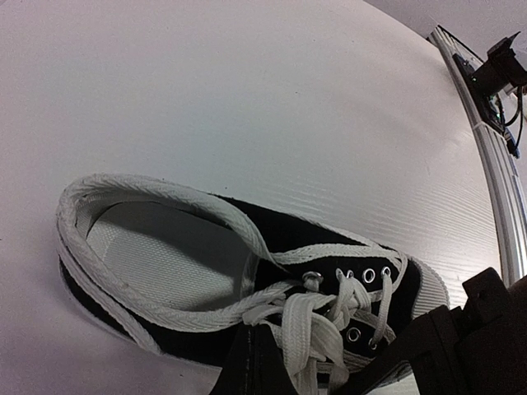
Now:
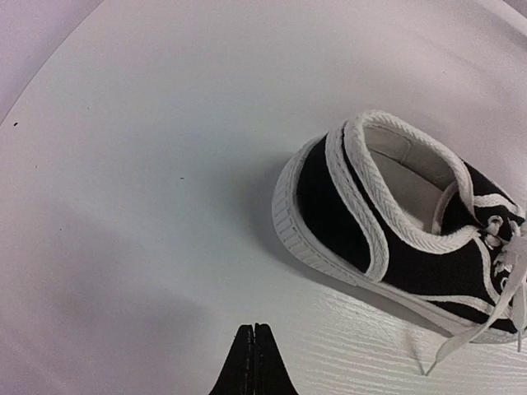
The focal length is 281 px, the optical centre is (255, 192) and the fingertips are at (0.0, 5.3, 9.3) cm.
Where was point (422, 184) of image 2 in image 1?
[224, 236]
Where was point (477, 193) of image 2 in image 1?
[276, 250]
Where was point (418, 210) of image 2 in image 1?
[226, 265]
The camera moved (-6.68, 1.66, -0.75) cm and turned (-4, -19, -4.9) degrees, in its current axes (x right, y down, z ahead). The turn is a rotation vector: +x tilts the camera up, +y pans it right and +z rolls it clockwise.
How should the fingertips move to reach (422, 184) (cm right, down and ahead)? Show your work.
Match in image 1: (224, 236)
Lens distortion: too large to triangulate
Depth ≈ 14.2 cm
Right of the camera ≈ 9.5 cm
Down from the camera ≈ -0.5 cm
Offset = (right, down, depth) - fingertips = (9.5, -0.5, 14.2) - (0.0, 5.3, 9.3) = (9.5, -5.8, 4.9) cm
Between the fingers? no
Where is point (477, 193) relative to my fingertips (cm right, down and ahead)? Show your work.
Match in image 1: (276, 250)
Lens distortion: too large to triangulate
Depth ≈ 10.9 cm
Right of the camera ≈ 10.9 cm
Down from the camera ≈ 0.1 cm
Offset = (right, down, depth) - fingertips = (10.9, 0.1, 10.9) - (0.0, 5.3, 9.3) = (10.9, -5.2, 1.6) cm
Between the fingers? no
